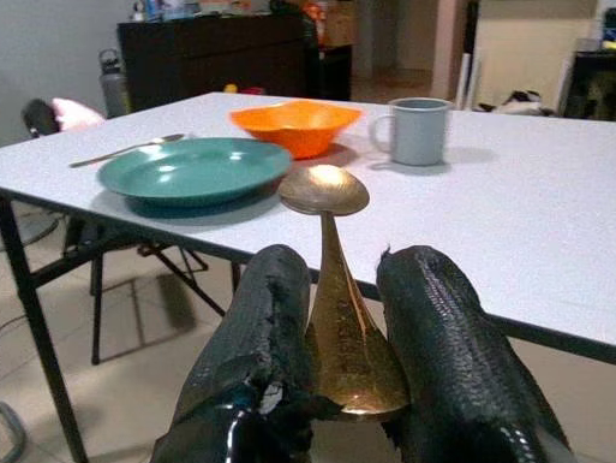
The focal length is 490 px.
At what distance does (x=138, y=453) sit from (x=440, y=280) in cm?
113.1

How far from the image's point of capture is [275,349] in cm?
6.7

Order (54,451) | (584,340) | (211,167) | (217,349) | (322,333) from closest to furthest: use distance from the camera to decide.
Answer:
(217,349) → (322,333) → (584,340) → (211,167) → (54,451)

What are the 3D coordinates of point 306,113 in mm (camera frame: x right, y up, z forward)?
(-2, 184, 760)

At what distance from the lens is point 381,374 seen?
8.1cm

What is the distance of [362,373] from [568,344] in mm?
288

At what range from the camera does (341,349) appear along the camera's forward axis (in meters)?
0.089

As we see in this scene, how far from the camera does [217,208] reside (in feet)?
1.713

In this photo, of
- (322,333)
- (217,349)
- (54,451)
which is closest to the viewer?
(217,349)

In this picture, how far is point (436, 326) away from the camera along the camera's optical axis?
71 mm

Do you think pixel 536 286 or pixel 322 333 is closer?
pixel 322 333

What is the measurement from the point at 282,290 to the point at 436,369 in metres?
0.029

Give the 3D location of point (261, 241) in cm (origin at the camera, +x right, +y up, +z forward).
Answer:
(-4.3, -0.9, 45.0)

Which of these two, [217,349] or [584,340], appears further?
[584,340]

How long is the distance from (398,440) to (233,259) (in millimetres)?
381

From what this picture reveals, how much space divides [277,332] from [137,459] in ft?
3.674

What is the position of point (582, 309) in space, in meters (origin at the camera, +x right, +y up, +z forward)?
(0.194, -0.055, 0.341)

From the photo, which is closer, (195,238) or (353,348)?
(353,348)

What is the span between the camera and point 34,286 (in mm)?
849

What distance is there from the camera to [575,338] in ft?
1.030

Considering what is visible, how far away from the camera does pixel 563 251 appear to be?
416mm

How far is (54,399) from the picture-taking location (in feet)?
3.089

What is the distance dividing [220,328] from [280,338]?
10mm
